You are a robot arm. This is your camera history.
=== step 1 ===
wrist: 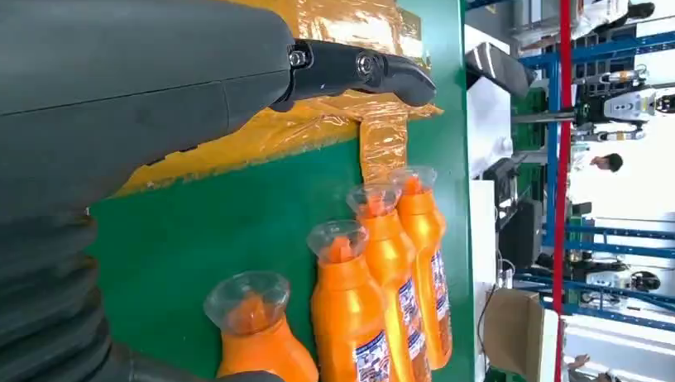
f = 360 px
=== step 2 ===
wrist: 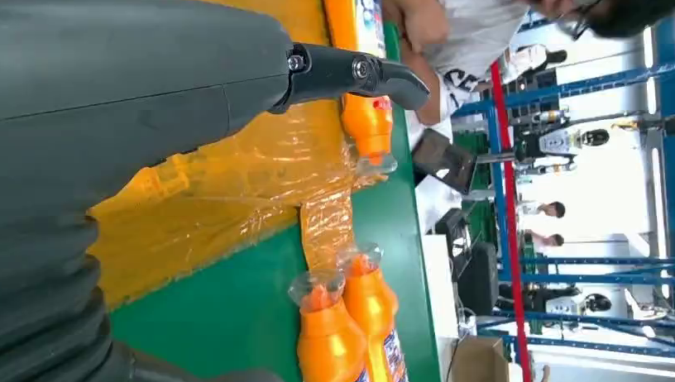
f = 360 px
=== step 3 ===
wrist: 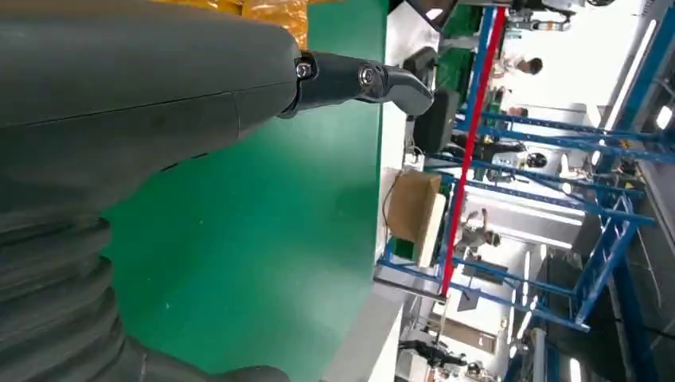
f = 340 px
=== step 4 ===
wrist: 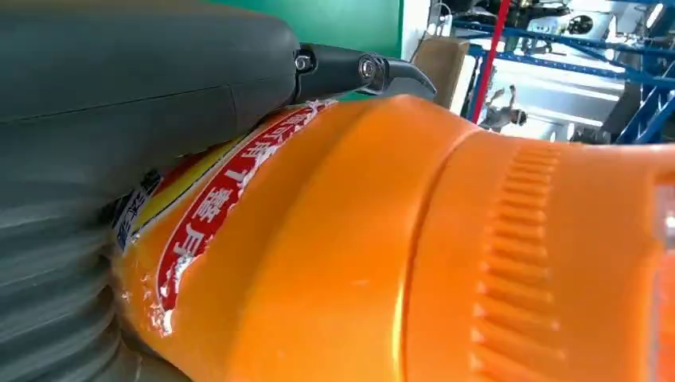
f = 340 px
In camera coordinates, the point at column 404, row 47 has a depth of 79.8 centimeters.
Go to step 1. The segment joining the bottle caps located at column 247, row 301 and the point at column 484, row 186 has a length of 67.0 centimeters.
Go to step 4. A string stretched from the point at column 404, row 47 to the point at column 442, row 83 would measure 17.6 centimeters.
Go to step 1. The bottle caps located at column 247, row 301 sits 25.9 centimeters from the camera.
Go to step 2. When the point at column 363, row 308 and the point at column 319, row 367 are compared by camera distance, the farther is the point at column 363, row 308.
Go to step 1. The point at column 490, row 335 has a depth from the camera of 91.3 centimeters.
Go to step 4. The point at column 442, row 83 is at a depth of 91.4 centimeters.
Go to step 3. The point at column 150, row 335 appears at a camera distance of 34.3 centimeters.
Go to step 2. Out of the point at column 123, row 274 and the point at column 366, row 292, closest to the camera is the point at column 123, row 274.
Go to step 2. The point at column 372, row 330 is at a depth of 40.5 centimeters.
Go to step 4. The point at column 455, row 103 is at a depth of 78.2 centimeters.
